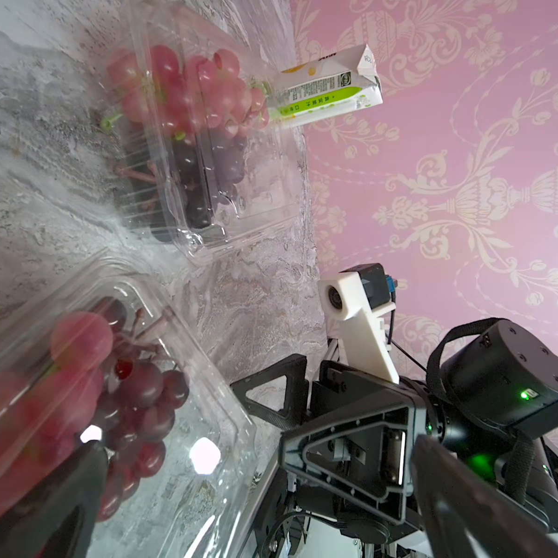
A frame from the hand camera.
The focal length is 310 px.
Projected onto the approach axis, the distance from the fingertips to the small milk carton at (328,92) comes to 30 cm.
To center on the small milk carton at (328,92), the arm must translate right.
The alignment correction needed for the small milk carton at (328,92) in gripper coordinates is 7 cm to the right and 10 cm up.
